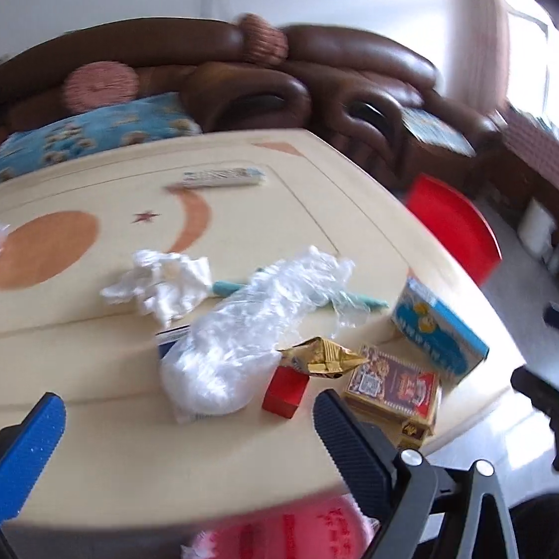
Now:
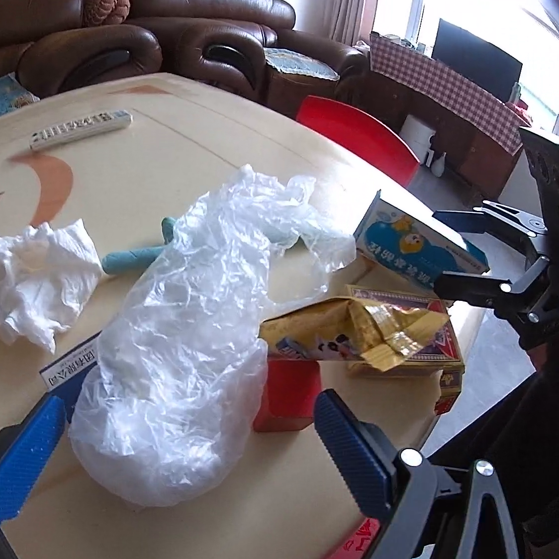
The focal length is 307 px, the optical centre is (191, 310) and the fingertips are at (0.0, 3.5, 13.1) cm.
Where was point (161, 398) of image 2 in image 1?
[211, 356]
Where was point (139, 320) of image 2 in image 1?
[215, 319]
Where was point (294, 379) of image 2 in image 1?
[290, 380]
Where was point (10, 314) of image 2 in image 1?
[148, 298]
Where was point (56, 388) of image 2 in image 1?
[162, 344]
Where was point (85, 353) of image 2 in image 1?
[184, 331]
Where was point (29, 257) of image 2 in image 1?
[169, 269]
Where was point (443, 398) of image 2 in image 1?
[404, 442]
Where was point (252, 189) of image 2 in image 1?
[314, 263]
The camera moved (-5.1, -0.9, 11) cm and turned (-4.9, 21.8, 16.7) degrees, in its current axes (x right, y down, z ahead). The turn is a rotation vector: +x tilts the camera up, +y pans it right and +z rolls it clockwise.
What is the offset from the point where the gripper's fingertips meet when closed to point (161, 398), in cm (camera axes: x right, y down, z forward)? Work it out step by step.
Match in image 1: (211, 356)
Lens distortion: small
With the camera's turn undone = (211, 356) rotated by (4.9, -21.8, -16.7) degrees = (102, 340)
Disparity in x = 102 - 161 = -59 px
Pixels from centre = 102 - 191 = -89 px
Depth = (focal length * move right - pixels from centre * move ahead) / disparity = (307 * (-5.1) - (-89) * 11) / (-59) = (-1565.7 - (-979)) / (-59) = -586.7 / (-59) = 9.9 cm
Right of the camera = (x - centre x) * depth / focal length = (161 - 191) * 9.9 / 307 = -1.0 cm
Down from the camera = (y - centre y) * depth / focal length = (398 - 310) * 9.9 / 307 = 2.8 cm
From the fingertips = (right, down, depth) - fingertips = (-1.0, 2.8, 9.9) - (0.0, 3.5, 13.1) = (-1.0, -0.7, -3.2) cm
Between the fingers? maybe
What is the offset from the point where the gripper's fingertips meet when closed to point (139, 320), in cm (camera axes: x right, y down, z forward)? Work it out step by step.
Match in image 1: (215, 319)
Lens distortion: small
With the camera's turn undone = (215, 319) rotated by (4.9, -21.8, -16.7) degrees = (95, 303)
Disparity in x = 95 - 139 = -44 px
Pixels from centre = 95 - 191 = -96 px
Depth = (focal length * move right - pixels from centre * move ahead) / disparity = (307 * (-5.1) - (-96) * 11) / (-44) = (-1565.7 - (-1056)) / (-44) = -509.7 / (-44) = 11.6 cm
Right of the camera = (x - centre x) * depth / focal length = (139 - 191) * 11.6 / 307 = -2.0 cm
Down from the camera = (y - centre y) * depth / focal length = (320 - 310) * 11.6 / 307 = 0.4 cm
From the fingertips = (right, down, depth) - fingertips = (-2.0, 0.4, 11.6) - (0.0, 3.5, 13.1) = (-2.0, -3.1, -1.5) cm
Between the fingers? no
